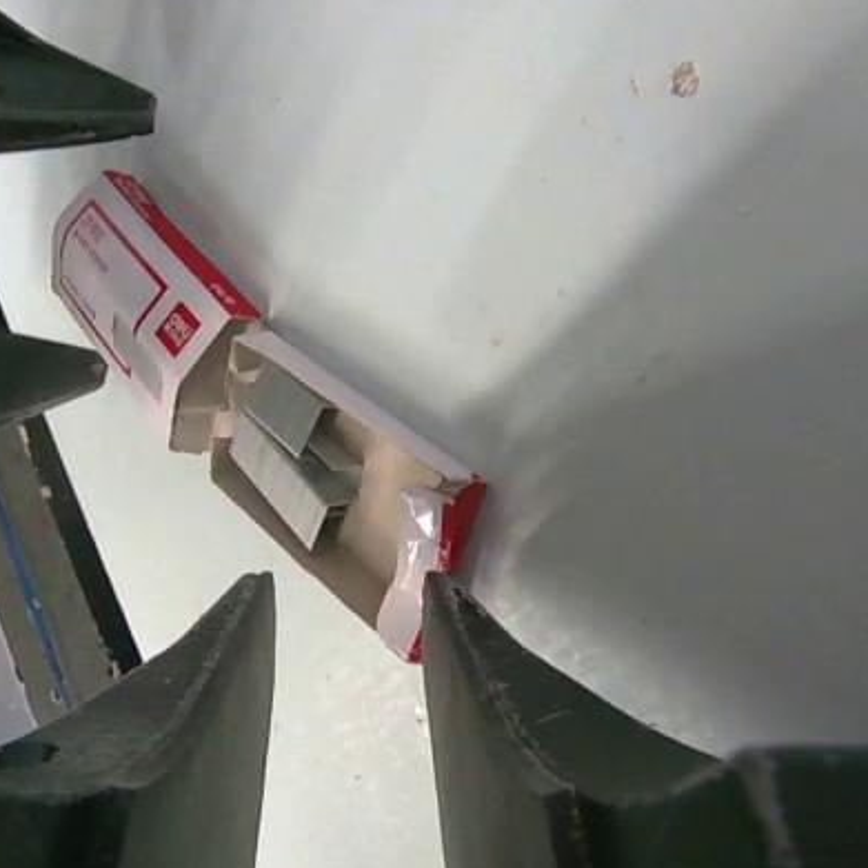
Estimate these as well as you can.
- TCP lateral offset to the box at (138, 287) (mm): 52 left
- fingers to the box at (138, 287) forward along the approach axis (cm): 9
